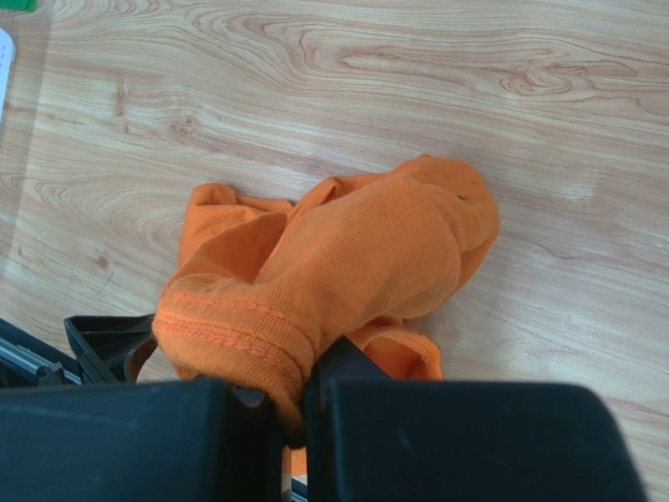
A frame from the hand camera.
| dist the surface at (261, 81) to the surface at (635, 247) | 31.5 cm |
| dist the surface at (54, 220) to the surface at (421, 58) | 42.0 cm |
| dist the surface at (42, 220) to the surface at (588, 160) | 53.5 cm |
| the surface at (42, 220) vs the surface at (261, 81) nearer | The surface at (261, 81) |
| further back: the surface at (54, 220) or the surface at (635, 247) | The surface at (54, 220) |
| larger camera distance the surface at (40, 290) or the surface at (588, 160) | The surface at (40, 290) |
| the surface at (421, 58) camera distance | 35.2 cm |
